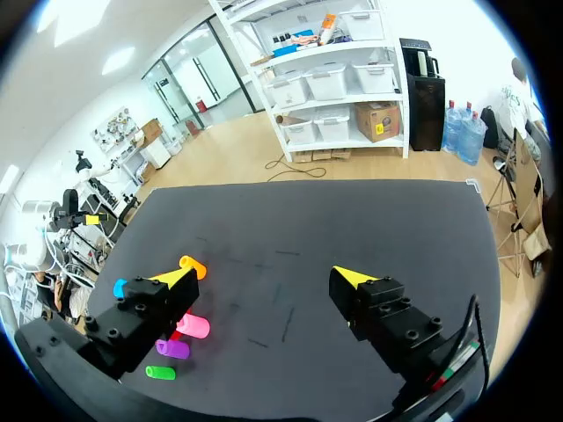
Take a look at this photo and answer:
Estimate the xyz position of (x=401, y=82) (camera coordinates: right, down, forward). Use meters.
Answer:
(0.854, -0.805, 0.781)

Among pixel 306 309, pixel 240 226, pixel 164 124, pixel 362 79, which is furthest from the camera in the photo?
pixel 164 124

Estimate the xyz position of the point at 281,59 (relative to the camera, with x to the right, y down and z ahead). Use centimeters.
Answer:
(7.3, -101.2, 99.5)

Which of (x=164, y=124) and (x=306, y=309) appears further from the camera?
(x=164, y=124)

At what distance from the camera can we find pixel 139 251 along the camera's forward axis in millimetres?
502

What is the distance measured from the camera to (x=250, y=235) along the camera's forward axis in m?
0.377

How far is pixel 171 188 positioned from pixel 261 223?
51.5 cm

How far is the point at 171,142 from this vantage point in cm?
366.2

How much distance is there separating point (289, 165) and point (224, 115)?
8.593 ft

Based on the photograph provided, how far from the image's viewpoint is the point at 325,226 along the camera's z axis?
1.062 ft

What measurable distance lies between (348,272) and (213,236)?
36.4 centimetres

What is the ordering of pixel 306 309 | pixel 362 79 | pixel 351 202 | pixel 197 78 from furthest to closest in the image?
1. pixel 197 78
2. pixel 362 79
3. pixel 351 202
4. pixel 306 309

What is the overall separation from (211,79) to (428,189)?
3.789m

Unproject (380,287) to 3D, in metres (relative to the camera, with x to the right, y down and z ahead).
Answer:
(0.053, 0.040, 0.073)

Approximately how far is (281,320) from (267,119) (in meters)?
2.990

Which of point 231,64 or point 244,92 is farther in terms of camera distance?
point 244,92

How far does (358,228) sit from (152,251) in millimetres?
547

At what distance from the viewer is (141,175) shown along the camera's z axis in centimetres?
318.4

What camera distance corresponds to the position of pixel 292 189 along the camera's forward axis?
1.381 ft

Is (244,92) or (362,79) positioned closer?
(362,79)

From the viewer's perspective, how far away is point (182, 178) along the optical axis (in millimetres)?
2537

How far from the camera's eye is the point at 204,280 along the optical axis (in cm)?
34.2

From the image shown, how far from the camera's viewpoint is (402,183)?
1.016 ft
